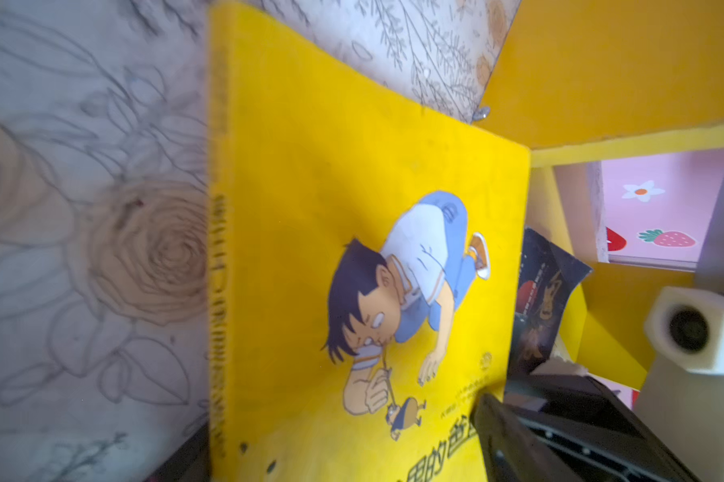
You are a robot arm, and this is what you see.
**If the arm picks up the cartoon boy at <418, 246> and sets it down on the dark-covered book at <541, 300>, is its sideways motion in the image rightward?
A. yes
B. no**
A.

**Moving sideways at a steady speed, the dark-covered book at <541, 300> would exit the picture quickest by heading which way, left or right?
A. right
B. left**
A.

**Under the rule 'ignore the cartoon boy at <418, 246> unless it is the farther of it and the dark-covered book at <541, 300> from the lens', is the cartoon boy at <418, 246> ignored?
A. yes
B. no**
A.

